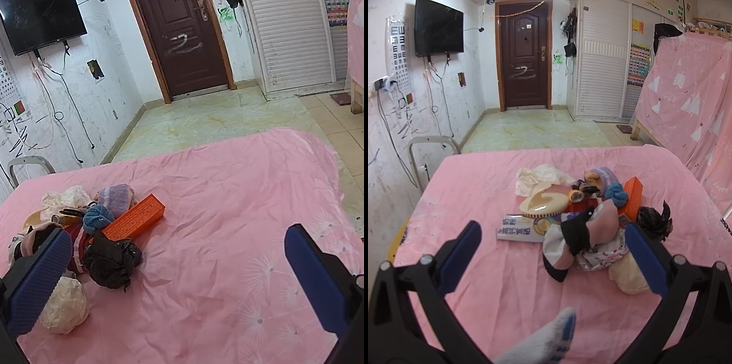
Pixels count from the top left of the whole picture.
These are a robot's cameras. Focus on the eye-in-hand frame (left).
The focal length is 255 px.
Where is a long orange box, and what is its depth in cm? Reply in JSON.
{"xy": [135, 217], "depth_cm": 27.3}
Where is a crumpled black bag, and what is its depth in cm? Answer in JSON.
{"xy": [112, 263], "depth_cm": 20.1}
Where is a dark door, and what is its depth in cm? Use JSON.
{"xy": [179, 16], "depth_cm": 265.5}
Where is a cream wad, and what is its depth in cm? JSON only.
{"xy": [65, 307], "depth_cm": 17.4}
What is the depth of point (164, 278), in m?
0.213
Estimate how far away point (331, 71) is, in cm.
210.1
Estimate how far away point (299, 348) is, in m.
0.120
